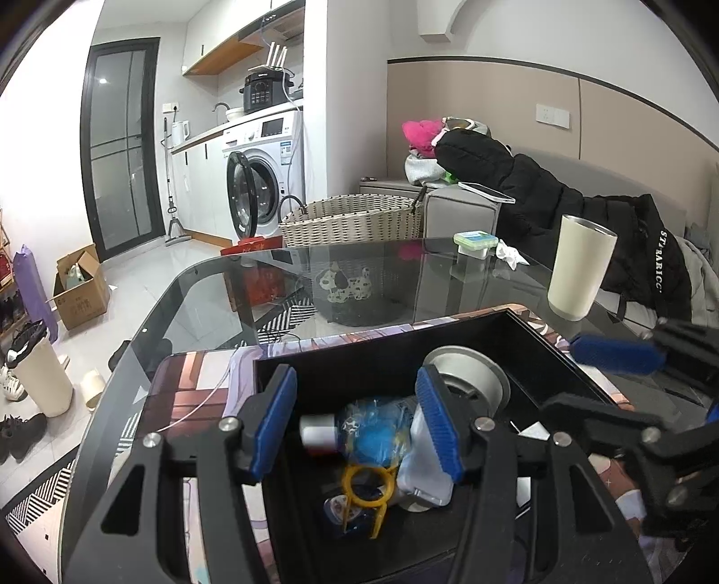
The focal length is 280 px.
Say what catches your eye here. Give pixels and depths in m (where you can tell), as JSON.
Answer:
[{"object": "black jacket", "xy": [663, 261]}, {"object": "black bin", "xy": [396, 360], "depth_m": 0.165}]

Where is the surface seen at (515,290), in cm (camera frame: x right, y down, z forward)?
(24.0, -1.3, 37.2)

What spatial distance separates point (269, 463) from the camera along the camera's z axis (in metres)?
0.073

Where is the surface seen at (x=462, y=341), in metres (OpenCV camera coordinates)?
(0.070, 0.029, 0.176)

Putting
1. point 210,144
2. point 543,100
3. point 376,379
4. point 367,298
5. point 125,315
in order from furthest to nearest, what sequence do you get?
point 210,144 > point 125,315 > point 543,100 > point 367,298 > point 376,379

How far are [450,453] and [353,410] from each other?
87 mm

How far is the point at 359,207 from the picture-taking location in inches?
45.01

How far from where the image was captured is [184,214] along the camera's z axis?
211.2 cm

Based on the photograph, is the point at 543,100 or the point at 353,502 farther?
the point at 543,100

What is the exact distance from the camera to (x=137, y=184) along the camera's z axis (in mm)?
1736

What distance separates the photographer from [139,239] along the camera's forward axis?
6.335 feet

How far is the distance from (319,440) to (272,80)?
164.5cm

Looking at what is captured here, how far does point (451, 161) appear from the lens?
31.29 inches

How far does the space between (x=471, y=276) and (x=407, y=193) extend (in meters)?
0.763

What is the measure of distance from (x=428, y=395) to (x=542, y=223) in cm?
79.3

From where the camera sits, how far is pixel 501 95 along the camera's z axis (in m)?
0.927

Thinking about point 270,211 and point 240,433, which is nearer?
point 240,433

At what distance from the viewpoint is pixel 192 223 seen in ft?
6.897
